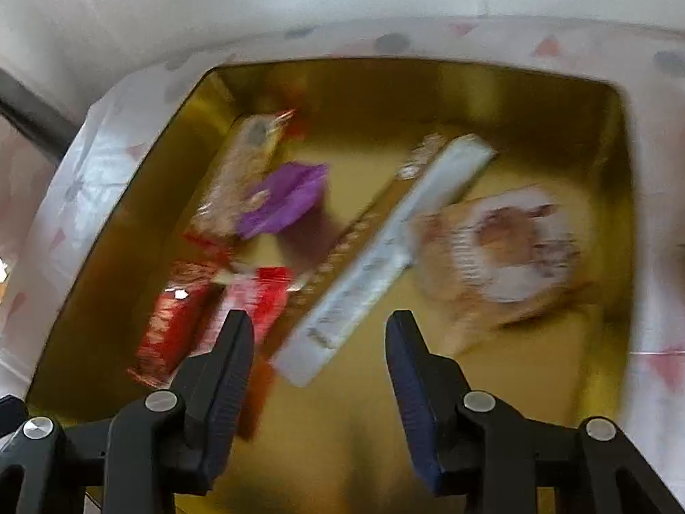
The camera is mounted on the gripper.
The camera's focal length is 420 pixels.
<question>If this image were projected onto a thin translucent screen, which side of the long white bar would the beige round-label packet at (x=500, y=265) seem to be on, right or left, to someone standing beside the projector?</question>
<answer>Right.</answer>
<question>Imagine showing someone this image flipped left-to-right; which object would they see farther left, the beige round-label packet at (x=500, y=265) or the long white bar?</question>
<answer>The beige round-label packet.</answer>
